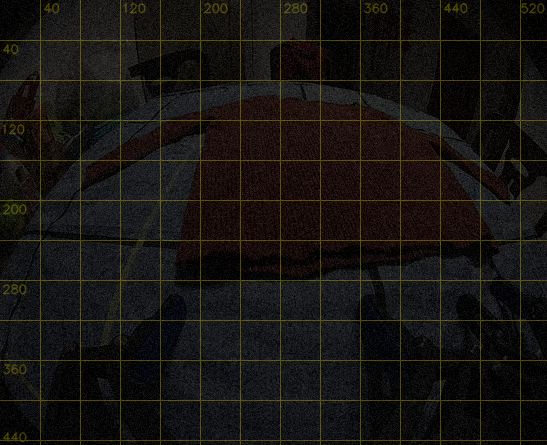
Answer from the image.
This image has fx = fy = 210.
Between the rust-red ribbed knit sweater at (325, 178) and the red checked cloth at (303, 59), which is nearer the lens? rust-red ribbed knit sweater
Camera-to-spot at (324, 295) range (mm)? 114
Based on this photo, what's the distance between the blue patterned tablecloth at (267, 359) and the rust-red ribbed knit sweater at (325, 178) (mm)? 150
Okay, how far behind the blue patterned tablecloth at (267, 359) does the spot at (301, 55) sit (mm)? 747
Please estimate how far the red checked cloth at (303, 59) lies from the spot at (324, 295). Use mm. 1250
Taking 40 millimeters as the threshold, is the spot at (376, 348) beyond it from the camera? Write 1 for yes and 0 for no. 1
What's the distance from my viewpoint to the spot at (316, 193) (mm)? 163
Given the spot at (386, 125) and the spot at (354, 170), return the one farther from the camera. spot at (386, 125)
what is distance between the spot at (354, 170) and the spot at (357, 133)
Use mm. 115
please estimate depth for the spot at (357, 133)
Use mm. 257
